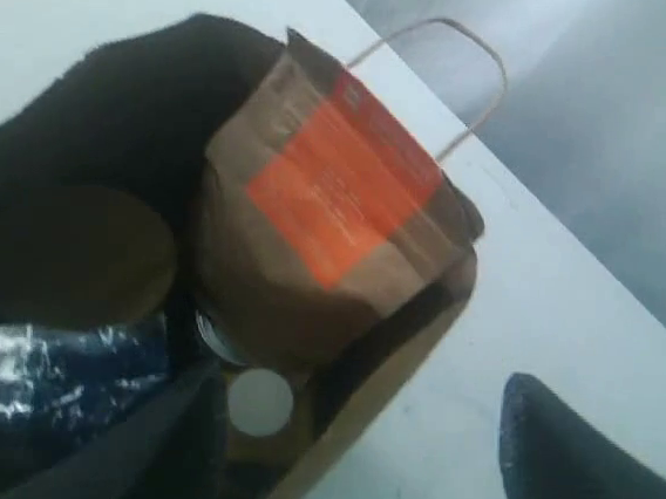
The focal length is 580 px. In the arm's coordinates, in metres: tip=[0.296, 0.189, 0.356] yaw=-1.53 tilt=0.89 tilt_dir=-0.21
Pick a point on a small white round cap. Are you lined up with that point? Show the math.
Small white round cap: at (262, 402)
Spot straight below the gripper: (278, 471)
Gap right in the picture ≈ 0.006 m (as if seen from straight overhead; perspective puts the point's pixel left of the landing spot)
Gap up in the picture ≈ 0.047 m
Picture right, in the arm's axes = (cos(yaw), sin(yaw)) = (cos(-1.53), sin(-1.53)) = (0.041, -0.999)
Picture up, in the arm's axes = (-sin(yaw), cos(yaw)) = (0.999, 0.041)
Move = gap right × picture right + gap up × picture up = 0.006 × (0.041, -0.999) + 0.047 × (0.999, 0.041) = (0.047, -0.004) m
Goal = tip + move = (0.296, 0.189) + (0.047, -0.004) = (0.343, 0.185) m
Length of the move = √(0.047² + (-0.004)²) = 0.047 m
Lined up (within 0.02 m)? 0.047 ≥ 0.02, so no
